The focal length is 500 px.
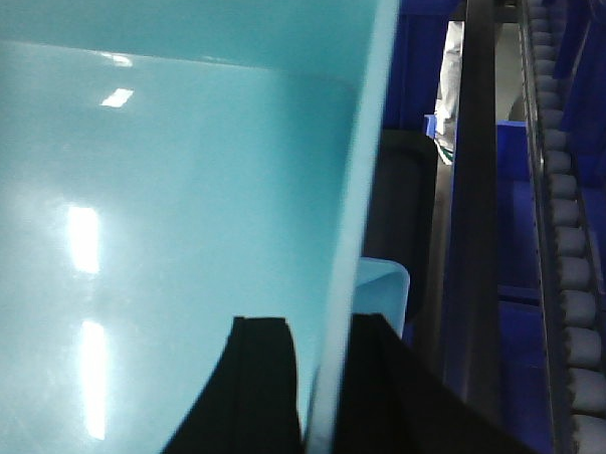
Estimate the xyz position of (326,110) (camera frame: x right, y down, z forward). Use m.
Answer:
(0.010, -0.049, 0.209)

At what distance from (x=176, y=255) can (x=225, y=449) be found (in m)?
0.137

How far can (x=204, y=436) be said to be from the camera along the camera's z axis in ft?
0.238

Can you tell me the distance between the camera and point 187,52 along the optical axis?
215 millimetres

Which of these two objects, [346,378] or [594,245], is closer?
[346,378]

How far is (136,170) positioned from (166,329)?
6.8 cm

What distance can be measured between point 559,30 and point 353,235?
67.3 centimetres

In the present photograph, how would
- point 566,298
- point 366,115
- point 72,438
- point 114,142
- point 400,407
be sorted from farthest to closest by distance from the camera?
point 566,298, point 114,142, point 72,438, point 366,115, point 400,407

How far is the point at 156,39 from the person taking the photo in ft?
0.688

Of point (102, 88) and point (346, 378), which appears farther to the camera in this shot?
point (102, 88)

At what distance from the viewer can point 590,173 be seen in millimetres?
518

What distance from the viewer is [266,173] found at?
0.680ft

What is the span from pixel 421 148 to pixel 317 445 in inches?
19.19

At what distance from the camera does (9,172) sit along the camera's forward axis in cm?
20.8

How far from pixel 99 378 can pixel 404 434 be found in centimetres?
14.5

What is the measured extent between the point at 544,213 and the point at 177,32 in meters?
0.428

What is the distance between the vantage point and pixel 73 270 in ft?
0.649

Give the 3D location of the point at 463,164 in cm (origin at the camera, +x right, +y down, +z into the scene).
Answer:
(14.7, -5.8, 45.6)

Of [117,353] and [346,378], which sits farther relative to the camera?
[117,353]

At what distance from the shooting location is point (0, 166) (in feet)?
0.685

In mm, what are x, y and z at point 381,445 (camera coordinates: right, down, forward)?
(12, 33, 77)

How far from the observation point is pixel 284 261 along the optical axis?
0.199 meters

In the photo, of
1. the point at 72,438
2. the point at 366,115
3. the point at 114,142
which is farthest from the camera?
the point at 114,142
